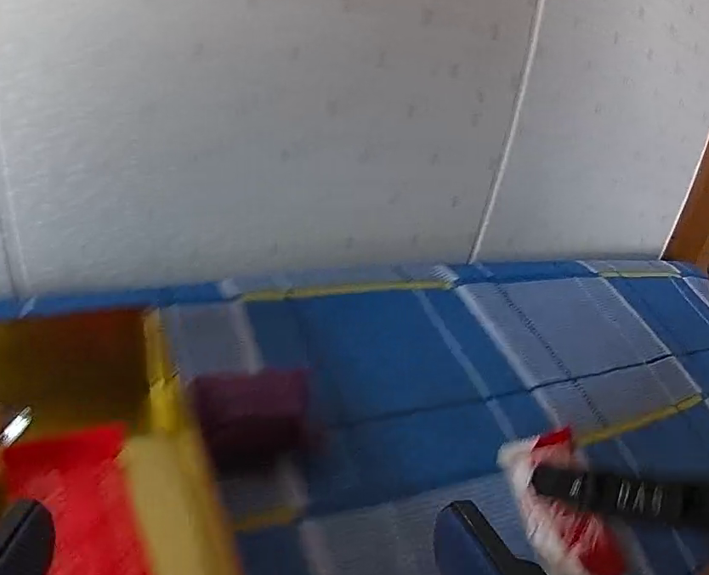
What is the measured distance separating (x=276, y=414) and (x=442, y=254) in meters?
0.29

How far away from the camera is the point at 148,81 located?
288mm

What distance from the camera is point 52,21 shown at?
0.785ft

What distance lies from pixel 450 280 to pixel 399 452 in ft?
0.58

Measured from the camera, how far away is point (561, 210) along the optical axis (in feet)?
1.68

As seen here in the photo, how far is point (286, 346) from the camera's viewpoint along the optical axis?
0.31 metres

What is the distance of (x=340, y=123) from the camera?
1.190ft

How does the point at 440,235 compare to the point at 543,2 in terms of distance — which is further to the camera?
the point at 440,235

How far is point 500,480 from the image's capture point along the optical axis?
0.853 feet

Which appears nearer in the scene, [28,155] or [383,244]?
[28,155]

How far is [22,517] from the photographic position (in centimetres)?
7.8

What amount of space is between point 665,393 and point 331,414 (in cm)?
27.4

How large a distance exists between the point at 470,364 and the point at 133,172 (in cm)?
25.3

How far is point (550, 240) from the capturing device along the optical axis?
0.53 metres

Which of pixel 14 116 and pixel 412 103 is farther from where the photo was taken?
pixel 412 103

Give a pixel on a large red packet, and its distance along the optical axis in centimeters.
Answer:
(103,547), 16.9 centimeters

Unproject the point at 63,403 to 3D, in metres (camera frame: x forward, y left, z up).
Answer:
(0.236, 0.150, -0.058)

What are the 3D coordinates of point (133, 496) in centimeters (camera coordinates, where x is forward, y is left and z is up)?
(20.6, 9.7, -9.4)
